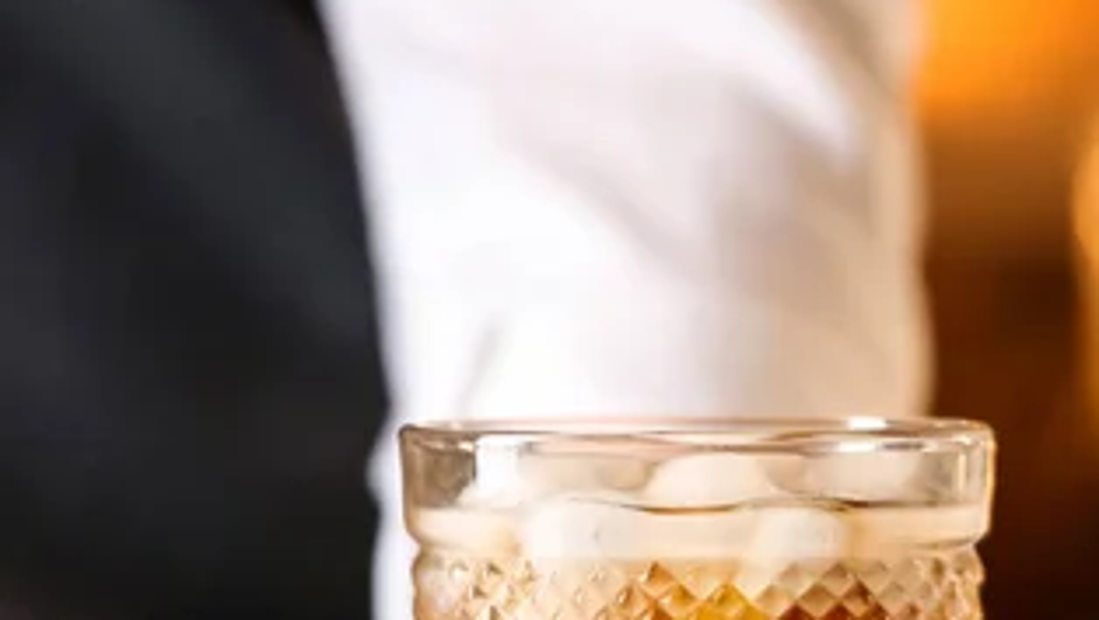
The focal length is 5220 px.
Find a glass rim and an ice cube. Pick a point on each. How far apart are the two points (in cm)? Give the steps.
Glass rim: pixel (701, 432), depth ≈ 76.9 cm
Ice cube: pixel (586, 530), depth ≈ 75.5 cm
Offset across the image ≈ 2.2 cm
Depth offset = 76.9 - 75.5 = 1.4 cm
Straight-line distance = sqrt(offset across the image^2 + depth offset^2) = sqrt(2.2^2 + 1.4^2) = 2.6 cm
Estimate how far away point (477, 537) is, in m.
0.77
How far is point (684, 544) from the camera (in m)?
0.75
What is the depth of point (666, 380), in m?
1.01
